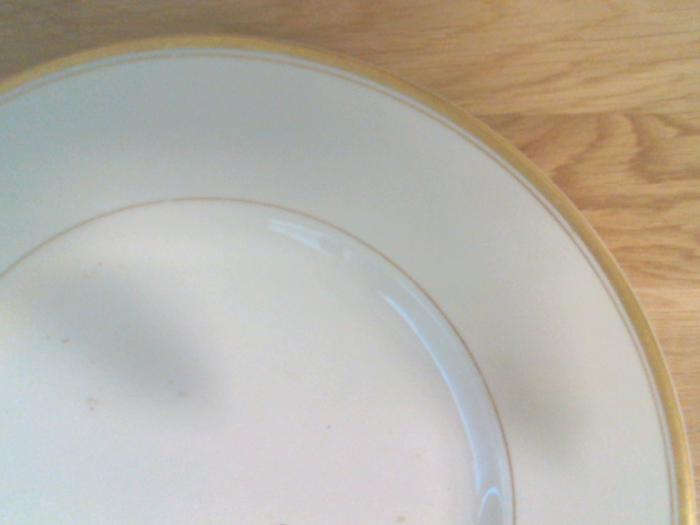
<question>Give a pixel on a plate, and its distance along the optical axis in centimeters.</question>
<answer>[459, 198], 18.0 centimetres</answer>
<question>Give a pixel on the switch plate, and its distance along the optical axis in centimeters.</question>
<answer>I can't tell, because I don't see any switch plate.</answer>
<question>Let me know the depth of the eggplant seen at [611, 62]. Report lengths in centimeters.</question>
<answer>I can't spot any eggplant.</answer>
